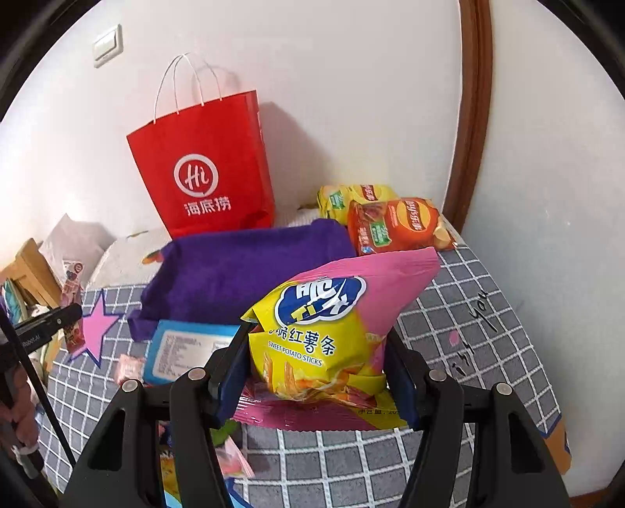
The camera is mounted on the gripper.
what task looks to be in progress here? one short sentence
The gripper is picking up or moving a snack bag above a cluttered checked surface.
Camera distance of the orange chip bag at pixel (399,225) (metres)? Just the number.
0.392
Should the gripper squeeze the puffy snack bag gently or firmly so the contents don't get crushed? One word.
Gently
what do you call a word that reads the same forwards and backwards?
A palindrome
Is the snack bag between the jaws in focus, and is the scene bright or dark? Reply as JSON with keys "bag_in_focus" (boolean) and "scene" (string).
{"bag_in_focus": true, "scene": "bright"}
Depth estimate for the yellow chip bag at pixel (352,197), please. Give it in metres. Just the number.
0.458
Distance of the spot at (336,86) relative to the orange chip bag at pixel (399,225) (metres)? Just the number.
0.303
